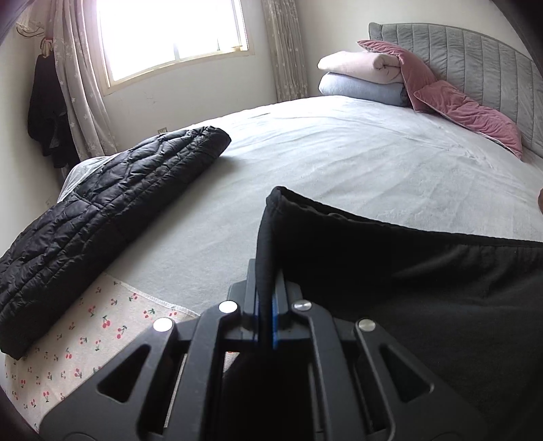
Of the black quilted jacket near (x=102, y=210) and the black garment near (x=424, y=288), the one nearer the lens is the black garment.
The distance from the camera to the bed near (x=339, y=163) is 34.3 cm.
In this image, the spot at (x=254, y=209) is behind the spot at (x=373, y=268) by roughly 11.1 cm.
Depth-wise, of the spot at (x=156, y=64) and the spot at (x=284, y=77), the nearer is the spot at (x=156, y=64).
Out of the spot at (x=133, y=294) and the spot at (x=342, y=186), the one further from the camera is the spot at (x=342, y=186).
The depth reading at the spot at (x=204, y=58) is 146.4 cm.
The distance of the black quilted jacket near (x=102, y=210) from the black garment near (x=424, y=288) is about 37.4 cm.
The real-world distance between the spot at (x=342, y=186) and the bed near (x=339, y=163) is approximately 8.0 cm.
